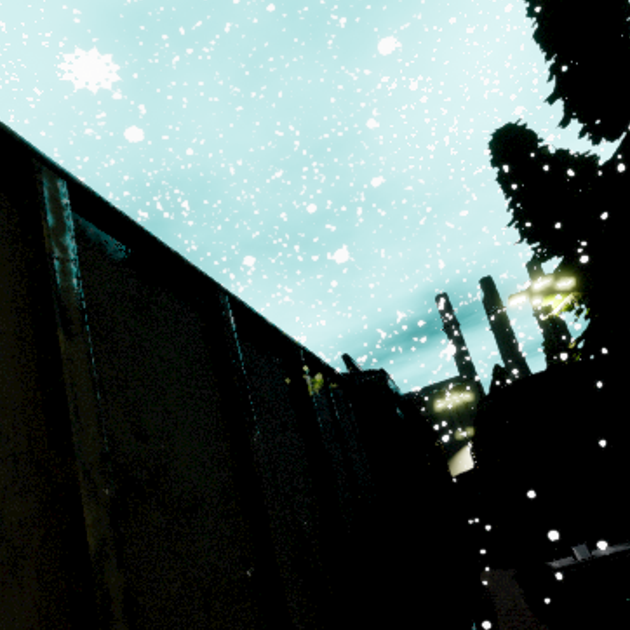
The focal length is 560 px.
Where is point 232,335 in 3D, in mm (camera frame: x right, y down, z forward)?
(-409, 121, 2867)

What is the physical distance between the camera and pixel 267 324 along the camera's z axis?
347cm

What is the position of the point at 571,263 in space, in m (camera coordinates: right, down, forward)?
(9.43, -1.76, 20.09)

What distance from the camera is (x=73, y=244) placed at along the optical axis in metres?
1.87

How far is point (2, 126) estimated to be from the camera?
1749mm

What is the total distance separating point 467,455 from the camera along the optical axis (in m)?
55.2

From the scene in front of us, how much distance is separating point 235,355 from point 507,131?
2204cm

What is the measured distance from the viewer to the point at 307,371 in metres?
3.96

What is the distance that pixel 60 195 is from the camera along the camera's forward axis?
1.91 m

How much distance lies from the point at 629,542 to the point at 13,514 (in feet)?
36.8

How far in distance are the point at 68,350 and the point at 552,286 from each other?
21492 millimetres

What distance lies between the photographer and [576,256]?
67.8ft

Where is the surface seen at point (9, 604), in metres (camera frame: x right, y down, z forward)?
(-0.68, 0.65, 1.22)

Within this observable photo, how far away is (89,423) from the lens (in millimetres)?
1587

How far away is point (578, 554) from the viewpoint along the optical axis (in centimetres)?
920
